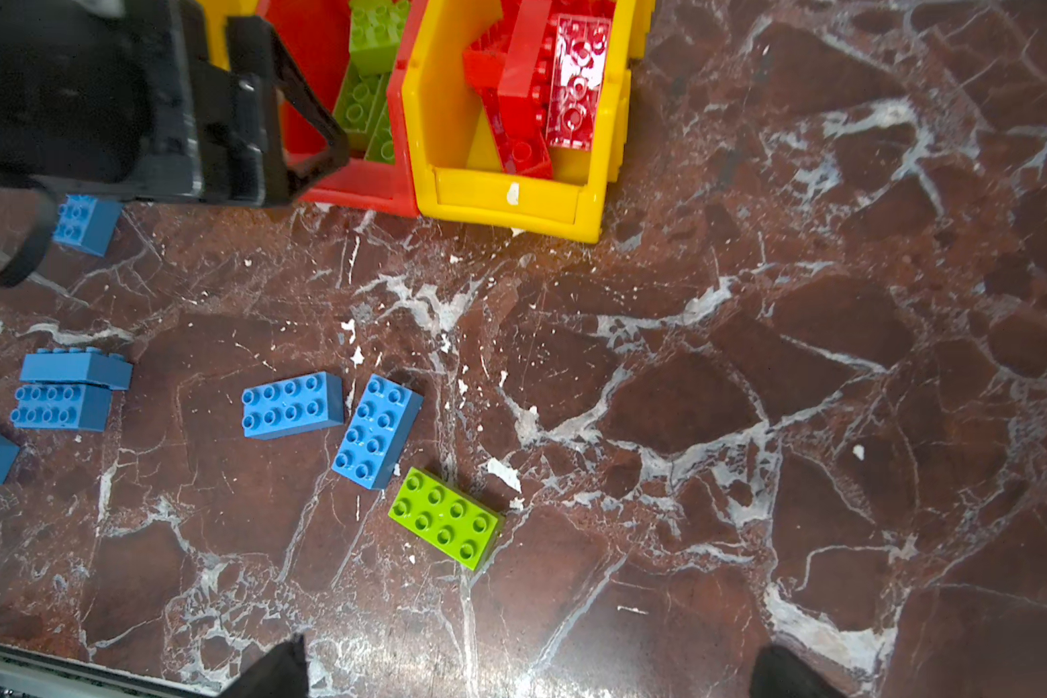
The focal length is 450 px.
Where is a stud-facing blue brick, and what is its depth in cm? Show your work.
Pixel: (54, 407)
Endpoints: (17, 405), (109, 409)
Apparent size = √((109 − 17)² + (409 − 405)²) = 92 px
Actual size ≈ 7.1 cm
Depth = focal length × actual size ÷ apparent size = 450 × 7.1 ÷ 92 = 34.7 cm
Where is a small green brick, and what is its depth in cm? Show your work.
Pixel: (447, 518)
Endpoints: (399, 491), (488, 545)
Apparent size = √((488 − 399)² + (545 − 491)²) = 104 px
Actual size ≈ 6.4 cm
Depth = focal length × actual size ÷ apparent size = 450 × 6.4 ÷ 104 = 27.7 cm
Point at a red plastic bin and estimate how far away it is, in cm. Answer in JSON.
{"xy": [380, 194], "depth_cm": 30.1}
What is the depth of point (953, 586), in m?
0.232
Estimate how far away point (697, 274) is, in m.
0.285
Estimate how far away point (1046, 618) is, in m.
0.223
